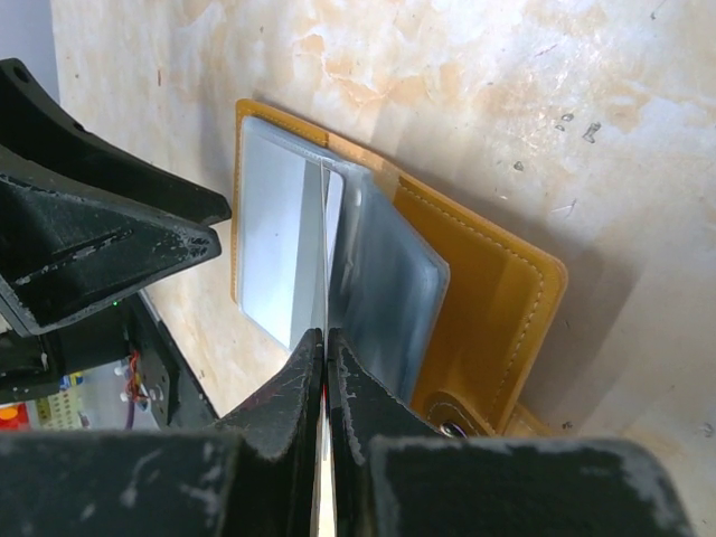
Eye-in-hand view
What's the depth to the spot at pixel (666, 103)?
about 96 mm
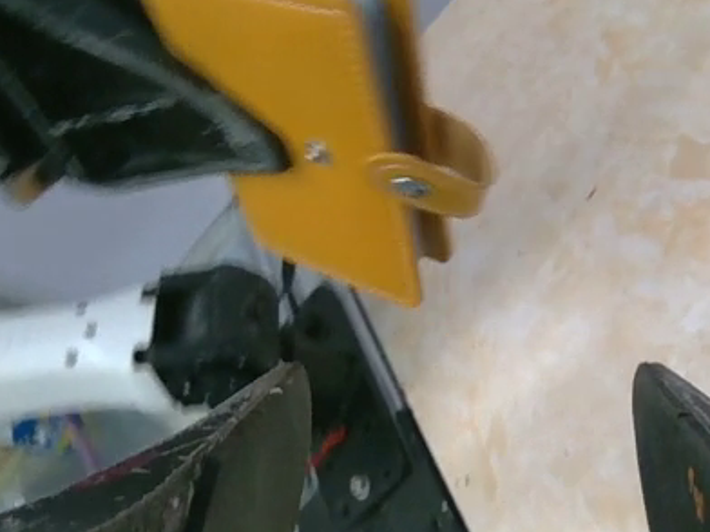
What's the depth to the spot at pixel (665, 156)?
about 449 mm
